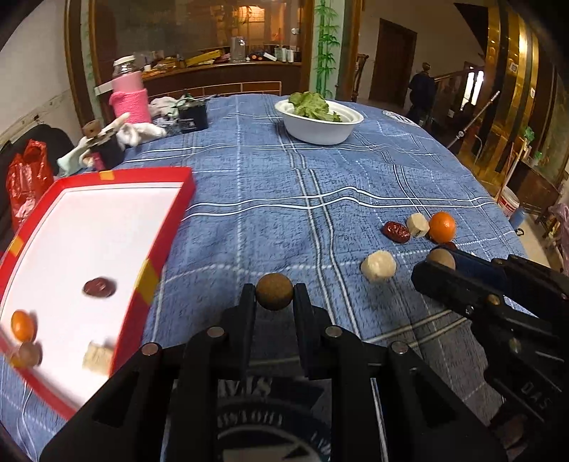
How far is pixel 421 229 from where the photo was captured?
0.196 m

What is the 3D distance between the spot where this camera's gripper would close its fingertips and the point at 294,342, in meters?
0.042

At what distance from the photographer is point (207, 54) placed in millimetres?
834

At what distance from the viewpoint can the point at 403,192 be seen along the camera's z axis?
10.24 inches

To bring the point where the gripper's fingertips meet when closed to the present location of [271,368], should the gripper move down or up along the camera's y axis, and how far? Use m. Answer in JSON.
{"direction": "down", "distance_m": 0.052}

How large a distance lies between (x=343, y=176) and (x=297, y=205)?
0.246ft

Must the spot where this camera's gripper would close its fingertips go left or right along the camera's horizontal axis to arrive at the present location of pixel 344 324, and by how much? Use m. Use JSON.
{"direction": "right", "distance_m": 0.052}

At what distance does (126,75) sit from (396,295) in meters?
0.549

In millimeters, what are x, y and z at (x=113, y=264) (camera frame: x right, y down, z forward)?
(-147, 29, 161)

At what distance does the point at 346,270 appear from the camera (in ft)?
0.572

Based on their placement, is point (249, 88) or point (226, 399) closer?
point (226, 399)

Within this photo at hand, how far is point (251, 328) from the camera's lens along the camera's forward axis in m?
0.085

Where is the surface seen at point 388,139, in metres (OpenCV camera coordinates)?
(0.235, -0.191, 0.375)

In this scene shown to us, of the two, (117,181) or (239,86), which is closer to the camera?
(117,181)

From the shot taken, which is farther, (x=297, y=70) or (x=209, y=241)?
(x=297, y=70)

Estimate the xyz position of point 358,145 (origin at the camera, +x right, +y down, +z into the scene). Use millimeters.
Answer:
(148, -154, 345)

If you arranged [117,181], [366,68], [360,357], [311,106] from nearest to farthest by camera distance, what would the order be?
[360,357]
[117,181]
[311,106]
[366,68]

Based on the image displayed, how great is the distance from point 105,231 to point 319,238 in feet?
0.729

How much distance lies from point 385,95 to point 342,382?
202.63 inches

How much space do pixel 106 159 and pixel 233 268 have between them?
0.991 feet

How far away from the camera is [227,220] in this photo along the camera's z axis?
202 millimetres

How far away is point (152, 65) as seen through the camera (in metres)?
0.844

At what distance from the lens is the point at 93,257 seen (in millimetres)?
163

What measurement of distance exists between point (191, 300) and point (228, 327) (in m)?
0.075

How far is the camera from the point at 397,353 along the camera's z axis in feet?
0.198

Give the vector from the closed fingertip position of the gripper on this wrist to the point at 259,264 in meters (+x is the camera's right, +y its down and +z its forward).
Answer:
(-0.012, -0.010, 0.042)

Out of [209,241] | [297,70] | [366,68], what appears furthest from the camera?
[366,68]
